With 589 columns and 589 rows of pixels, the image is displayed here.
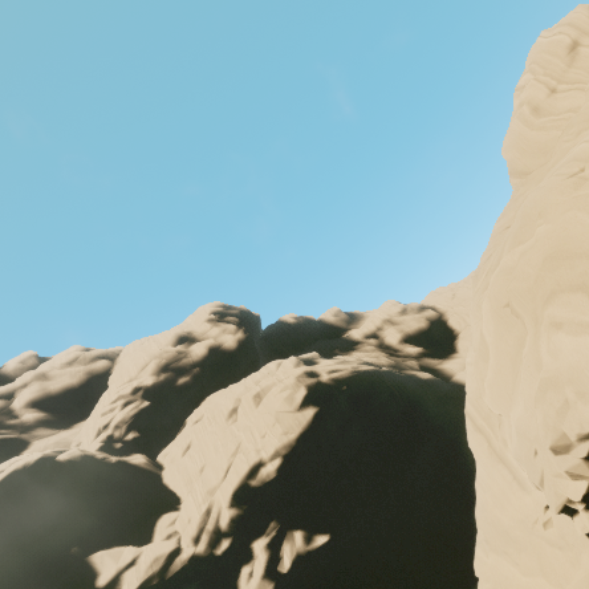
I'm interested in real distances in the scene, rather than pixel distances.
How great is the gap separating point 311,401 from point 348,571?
18.7 metres

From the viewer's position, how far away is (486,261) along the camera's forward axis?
21129mm

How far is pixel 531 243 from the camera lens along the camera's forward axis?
1569cm

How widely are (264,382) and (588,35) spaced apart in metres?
48.0

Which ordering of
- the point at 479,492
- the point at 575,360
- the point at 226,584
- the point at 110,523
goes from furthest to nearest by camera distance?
1. the point at 110,523
2. the point at 226,584
3. the point at 479,492
4. the point at 575,360

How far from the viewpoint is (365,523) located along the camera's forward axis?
148 ft

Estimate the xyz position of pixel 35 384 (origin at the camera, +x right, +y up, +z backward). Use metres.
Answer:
(-45.57, -16.43, -81.39)

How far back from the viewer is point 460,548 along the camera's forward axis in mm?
43454

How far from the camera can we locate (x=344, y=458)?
5060cm

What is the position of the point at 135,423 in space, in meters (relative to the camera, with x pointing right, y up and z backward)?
(-22.50, -19.06, -63.95)

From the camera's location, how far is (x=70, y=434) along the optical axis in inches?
2741

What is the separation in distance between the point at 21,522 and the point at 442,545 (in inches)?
1940

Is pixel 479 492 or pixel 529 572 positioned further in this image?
pixel 479 492

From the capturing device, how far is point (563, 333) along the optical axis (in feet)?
43.3

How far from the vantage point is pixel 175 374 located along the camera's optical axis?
7113cm

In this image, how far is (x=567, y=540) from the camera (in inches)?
657

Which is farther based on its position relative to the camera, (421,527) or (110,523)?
(110,523)

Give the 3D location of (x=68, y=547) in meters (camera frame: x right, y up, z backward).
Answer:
(-24.74, -28.32, -49.19)

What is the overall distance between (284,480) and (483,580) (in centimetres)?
2774

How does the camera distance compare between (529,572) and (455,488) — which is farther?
(455,488)

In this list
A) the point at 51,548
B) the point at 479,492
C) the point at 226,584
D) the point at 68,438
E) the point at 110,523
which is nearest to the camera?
the point at 479,492

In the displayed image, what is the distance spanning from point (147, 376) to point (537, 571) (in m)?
63.1

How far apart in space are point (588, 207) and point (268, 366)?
52.5 meters
